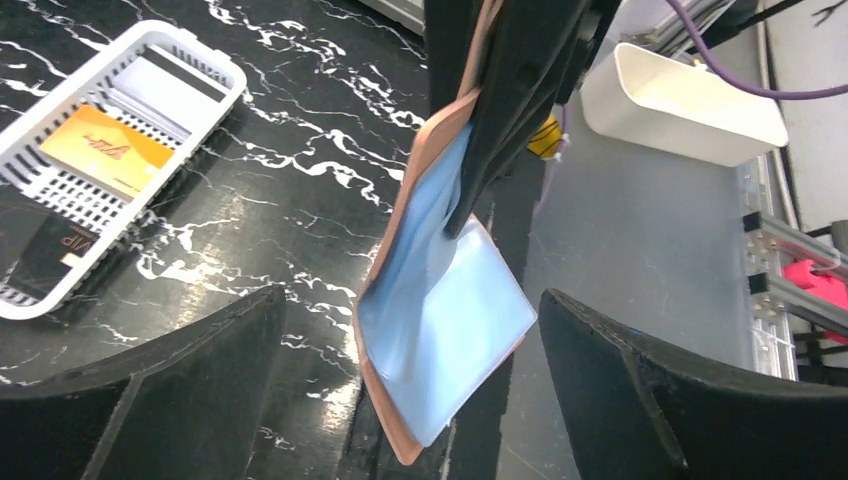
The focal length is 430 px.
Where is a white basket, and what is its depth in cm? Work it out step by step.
Pixel: (51, 185)
Edges: (29, 109), (142, 212)
Span in pixels = sqrt((142 - 29)^2 + (212 - 109)^2) = 153 px
True span: about 11.7 cm
Depth = focal length * true span / span in pixels = 430 * 11.7 / 153 = 32.9 cm
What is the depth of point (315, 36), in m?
0.504
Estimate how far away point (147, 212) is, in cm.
37.7
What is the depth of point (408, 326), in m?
0.166
